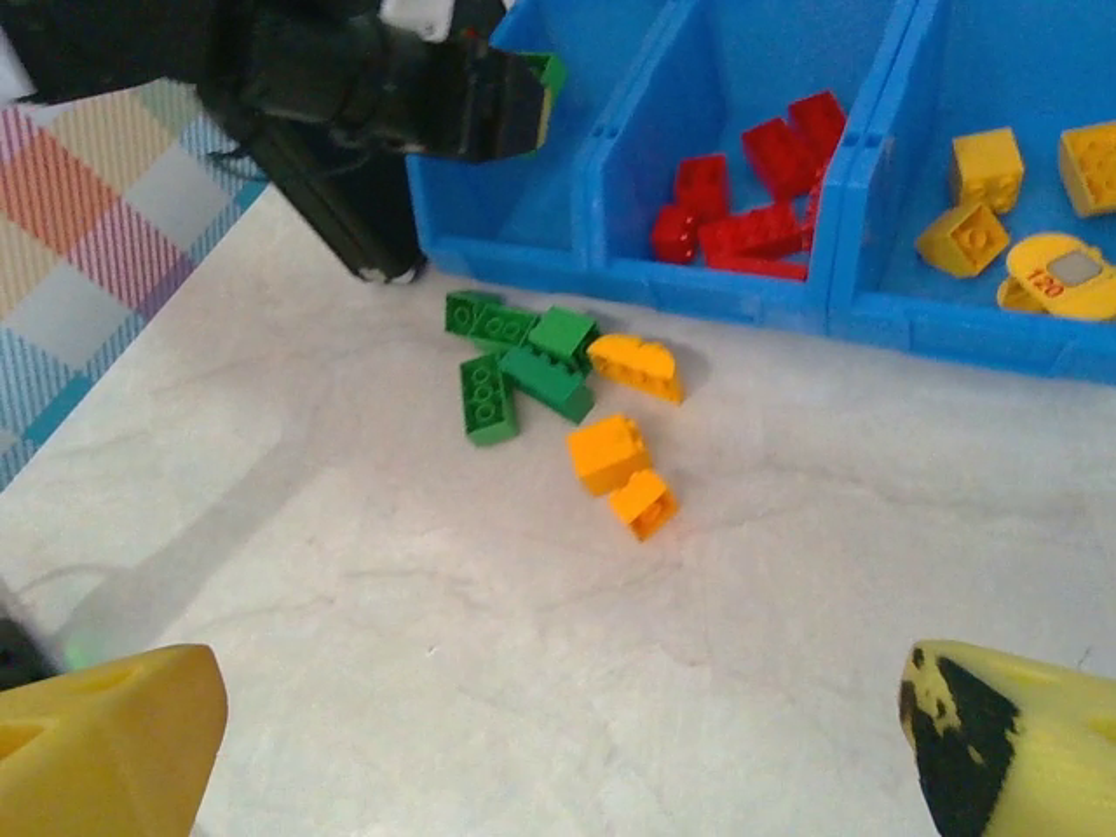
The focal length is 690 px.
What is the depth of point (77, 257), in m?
0.71
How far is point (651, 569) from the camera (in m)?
0.40
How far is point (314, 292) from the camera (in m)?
0.64
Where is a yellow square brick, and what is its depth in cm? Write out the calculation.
Position in the image: (986, 173)
Edge pixels: (987, 131), (987, 203)
Span in the image = 203 − 131 = 72 px
Actual span ≈ 4.6 cm
Depth = focal length × actual span / span in the image = 690 × 4.6 / 72 = 44.1 cm
